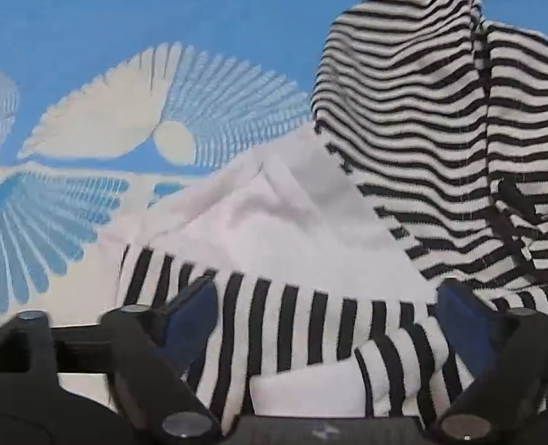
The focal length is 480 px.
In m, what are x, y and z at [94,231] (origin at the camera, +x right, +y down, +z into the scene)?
(-0.125, 0.008, 0.316)

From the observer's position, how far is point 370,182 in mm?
297

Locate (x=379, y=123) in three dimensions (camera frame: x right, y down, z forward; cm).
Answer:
(7.9, -7.4, 34.7)

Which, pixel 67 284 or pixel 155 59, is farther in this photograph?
pixel 155 59

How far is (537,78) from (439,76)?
8.0 cm

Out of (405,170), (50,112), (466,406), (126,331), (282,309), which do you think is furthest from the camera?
(50,112)

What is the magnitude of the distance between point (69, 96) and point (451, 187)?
0.352m

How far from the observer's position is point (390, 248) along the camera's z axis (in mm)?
282

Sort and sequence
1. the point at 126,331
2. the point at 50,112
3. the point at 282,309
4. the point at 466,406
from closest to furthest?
the point at 466,406 < the point at 126,331 < the point at 282,309 < the point at 50,112

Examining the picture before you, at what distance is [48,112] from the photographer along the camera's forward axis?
41.1 centimetres

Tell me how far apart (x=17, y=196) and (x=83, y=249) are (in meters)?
0.094

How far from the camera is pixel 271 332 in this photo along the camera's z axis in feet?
0.815

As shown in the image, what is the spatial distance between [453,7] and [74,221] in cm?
35.6

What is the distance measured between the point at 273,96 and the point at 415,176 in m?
0.145

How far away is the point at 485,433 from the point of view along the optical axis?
0.058 metres

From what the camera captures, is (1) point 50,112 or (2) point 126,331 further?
(1) point 50,112

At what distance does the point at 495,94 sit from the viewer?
0.995 feet

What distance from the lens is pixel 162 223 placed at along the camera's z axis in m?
0.308

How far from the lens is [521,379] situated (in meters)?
0.070

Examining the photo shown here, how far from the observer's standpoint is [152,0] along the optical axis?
529 millimetres

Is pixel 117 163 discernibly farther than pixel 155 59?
No

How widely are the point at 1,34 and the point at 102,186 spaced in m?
0.385

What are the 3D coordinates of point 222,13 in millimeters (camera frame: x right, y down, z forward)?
(-61, -229, 489)
